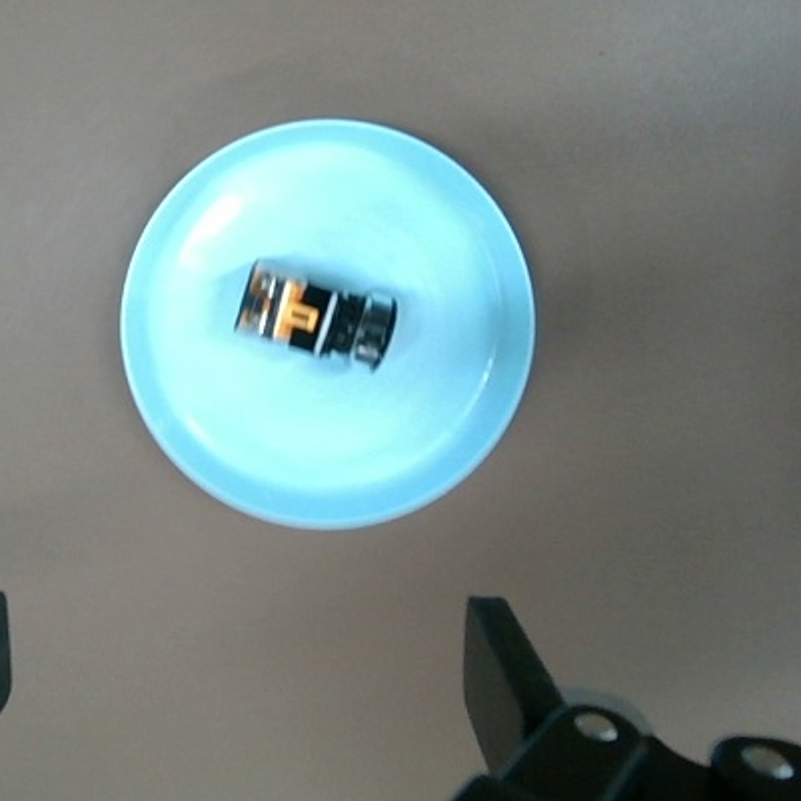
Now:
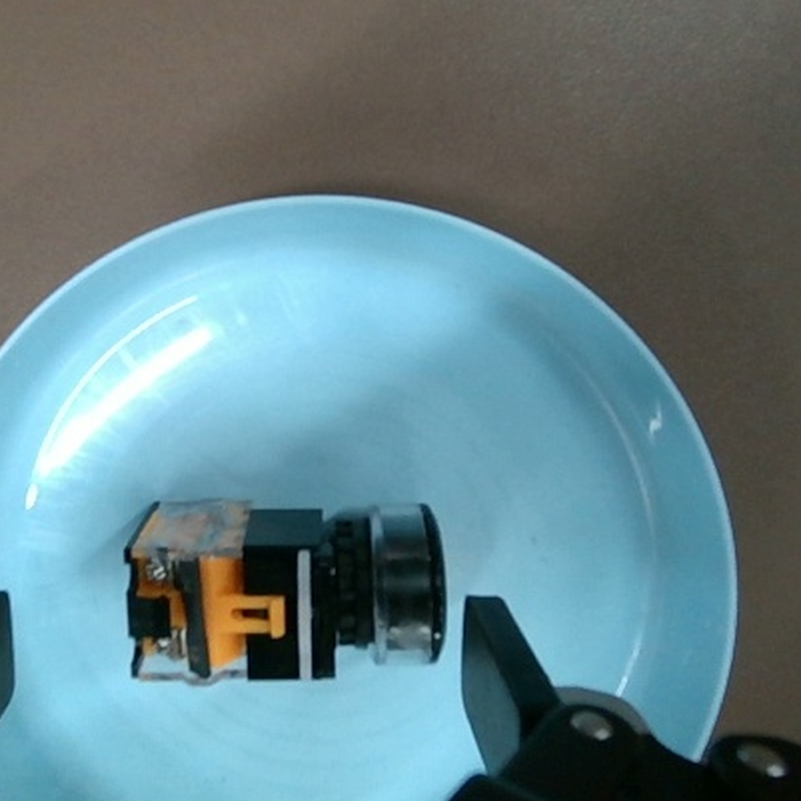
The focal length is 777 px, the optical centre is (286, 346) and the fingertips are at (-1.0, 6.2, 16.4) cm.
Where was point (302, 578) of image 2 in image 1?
[331, 306]
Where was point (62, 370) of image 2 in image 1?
[218, 187]
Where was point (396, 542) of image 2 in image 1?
[376, 311]
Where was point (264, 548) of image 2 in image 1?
[317, 287]
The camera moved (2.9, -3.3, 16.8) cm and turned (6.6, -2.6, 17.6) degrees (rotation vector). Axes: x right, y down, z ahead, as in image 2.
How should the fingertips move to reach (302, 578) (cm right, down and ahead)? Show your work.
Same point in image 1: (331, 306)
Lens distortion: small
With the camera's turn undone = (331, 306) rotated by (-6.6, 2.6, -17.6) degrees = (365, 377)
Parallax in y = 377 − 578 = -201 px
Pixels from centre = 377 − 346 = 31 px
Depth = (focal length × move down − pixels from centre × move ahead) ÷ parallax = (777 × (-3.3) − 31 × 16.8) ÷ (-201) = (-2564.1 − 520.8) ÷ (-201) = -3084.9 ÷ (-201) = 15.3 cm
Right of the camera = (x − centre x) × depth ÷ focal length = (302 − 286) × 15.3 ÷ 777 = 0.3 cm
Down from the camera = (y − centre y) × depth ÷ focal length = (578 − 346) × 15.3 ÷ 777 = 4.6 cm
Offset = (right, down, depth) − fingertips = (0.3, 4.6, 15.3) − (-1.0, 6.2, 16.4) = (1.3, -1.6, -1.1) cm
Is that point where the fingertips would close? maybe
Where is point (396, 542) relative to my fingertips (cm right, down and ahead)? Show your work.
Same point in image 1: (376, 311)
Lens distortion: small
With the camera's turn undone = (376, 311) rotated by (-6.6, 2.6, -17.6) degrees = (410, 368)
Parallax in y = 368 − 542 = -174 px
Pixels from centre = 368 − 346 = 22 px
Depth = (focal length × move down − pixels from centre × move ahead) ÷ parallax = (777 × (-3.3) − 22 × 16.8) ÷ (-174) = (-2564.1 − 369.6) ÷ (-174) = -2933.7 ÷ (-174) = 16.9 cm
Right of the camera = (x − centre x) × depth ÷ focal length = (396 − 286) × 16.9 ÷ 777 = 2.4 cm
Down from the camera = (y − centre y) × depth ÷ focal length = (542 − 346) × 16.9 ÷ 777 = 4.3 cm
Offset = (right, down, depth) − fingertips = (2.4, 4.3, 16.9) − (-1.0, 6.2, 16.4) = (3.4, -1.9, 0.5) cm
Is that point where the fingertips would close? no
